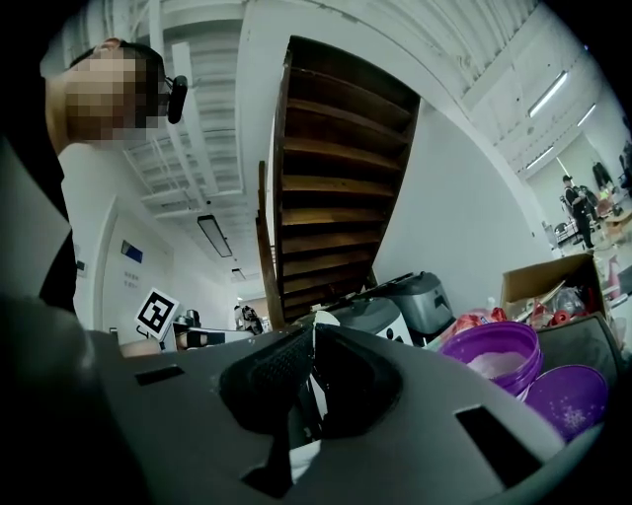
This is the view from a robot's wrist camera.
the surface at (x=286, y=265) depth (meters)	1.5
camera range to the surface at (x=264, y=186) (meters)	1.3
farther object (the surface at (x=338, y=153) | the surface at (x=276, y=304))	surface at (x=276, y=304)
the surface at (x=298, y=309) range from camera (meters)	2.0
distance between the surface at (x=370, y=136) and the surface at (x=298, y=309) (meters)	2.2
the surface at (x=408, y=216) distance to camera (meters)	1.4
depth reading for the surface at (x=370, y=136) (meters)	1.0
